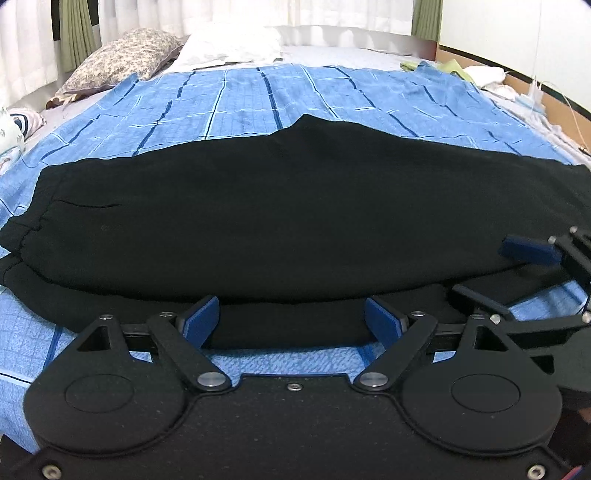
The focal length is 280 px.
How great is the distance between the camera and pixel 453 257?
0.18 m

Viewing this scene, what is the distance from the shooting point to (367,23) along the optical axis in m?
1.30

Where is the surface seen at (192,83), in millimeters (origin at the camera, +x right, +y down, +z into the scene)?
(-251, -366, 574)

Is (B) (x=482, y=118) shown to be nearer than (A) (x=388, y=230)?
No

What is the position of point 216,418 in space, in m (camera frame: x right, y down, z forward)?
(-0.016, 0.038, 0.046)

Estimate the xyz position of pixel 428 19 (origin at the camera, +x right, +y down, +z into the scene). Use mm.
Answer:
(834, -1329, 1183)

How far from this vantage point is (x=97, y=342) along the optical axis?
74mm

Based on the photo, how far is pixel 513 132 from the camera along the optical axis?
444mm

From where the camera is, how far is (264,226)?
7.90 inches

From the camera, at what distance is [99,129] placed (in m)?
0.42

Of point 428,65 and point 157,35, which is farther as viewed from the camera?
point 157,35

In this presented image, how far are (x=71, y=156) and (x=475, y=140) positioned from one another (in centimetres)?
68.4

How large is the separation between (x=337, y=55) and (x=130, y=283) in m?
1.31

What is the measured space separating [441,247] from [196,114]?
1.379 ft

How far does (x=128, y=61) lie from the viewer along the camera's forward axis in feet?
2.53

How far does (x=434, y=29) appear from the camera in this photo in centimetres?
119.5

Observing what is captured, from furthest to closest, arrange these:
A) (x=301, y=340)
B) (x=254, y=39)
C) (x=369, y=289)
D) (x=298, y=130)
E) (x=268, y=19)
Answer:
(x=268, y=19) → (x=254, y=39) → (x=298, y=130) → (x=369, y=289) → (x=301, y=340)

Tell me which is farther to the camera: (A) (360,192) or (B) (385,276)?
(A) (360,192)

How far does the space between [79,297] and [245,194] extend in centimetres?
15.5

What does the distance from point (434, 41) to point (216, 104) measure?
1680 mm

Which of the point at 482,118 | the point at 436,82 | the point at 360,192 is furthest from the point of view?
the point at 436,82

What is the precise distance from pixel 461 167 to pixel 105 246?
370 millimetres

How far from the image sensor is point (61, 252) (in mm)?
165
